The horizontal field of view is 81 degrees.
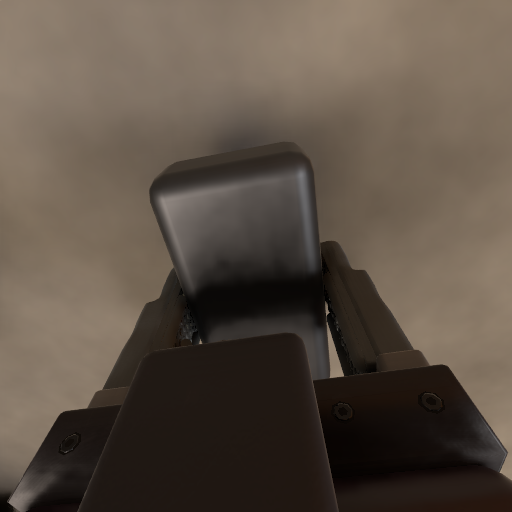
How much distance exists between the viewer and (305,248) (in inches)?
4.38

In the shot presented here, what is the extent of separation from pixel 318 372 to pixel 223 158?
10.7 cm

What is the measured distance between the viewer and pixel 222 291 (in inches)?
4.74

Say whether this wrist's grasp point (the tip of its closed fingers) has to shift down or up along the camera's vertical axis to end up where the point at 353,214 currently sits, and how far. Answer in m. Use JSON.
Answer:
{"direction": "up", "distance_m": 0.035}

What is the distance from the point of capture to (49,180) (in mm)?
165

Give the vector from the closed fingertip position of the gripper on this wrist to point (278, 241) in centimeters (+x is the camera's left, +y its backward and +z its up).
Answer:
(-0.7, 4.9, 1.6)

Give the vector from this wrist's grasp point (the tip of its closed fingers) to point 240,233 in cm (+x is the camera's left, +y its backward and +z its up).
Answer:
(0.6, 5.0, 1.8)

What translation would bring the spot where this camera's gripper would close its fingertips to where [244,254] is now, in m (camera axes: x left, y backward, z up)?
(0.005, 0.046, 0.011)

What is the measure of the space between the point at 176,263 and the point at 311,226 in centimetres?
5.3

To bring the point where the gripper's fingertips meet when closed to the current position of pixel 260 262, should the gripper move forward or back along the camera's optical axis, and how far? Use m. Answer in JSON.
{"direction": "back", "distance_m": 0.044}

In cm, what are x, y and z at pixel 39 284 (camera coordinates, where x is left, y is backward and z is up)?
(14.4, -19.9, -1.9)

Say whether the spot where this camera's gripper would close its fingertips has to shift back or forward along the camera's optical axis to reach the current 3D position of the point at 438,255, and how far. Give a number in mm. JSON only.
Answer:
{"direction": "forward", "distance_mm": 32}

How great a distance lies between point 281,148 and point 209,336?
8.4cm

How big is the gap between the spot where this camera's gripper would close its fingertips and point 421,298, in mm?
125

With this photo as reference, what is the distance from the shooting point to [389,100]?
0.481 ft

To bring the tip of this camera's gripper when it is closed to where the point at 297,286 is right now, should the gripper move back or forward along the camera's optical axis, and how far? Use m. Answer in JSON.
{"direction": "back", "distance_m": 0.039}

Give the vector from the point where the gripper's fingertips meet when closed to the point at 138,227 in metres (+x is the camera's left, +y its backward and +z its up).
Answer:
(0.071, -0.021, 0.027)

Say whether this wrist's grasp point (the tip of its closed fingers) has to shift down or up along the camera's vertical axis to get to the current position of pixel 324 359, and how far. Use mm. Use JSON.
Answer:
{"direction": "down", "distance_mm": 39}

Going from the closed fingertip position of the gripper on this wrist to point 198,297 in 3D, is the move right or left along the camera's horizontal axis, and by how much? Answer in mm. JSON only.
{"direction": "left", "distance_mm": 24}

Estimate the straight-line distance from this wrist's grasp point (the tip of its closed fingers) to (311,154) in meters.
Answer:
0.071
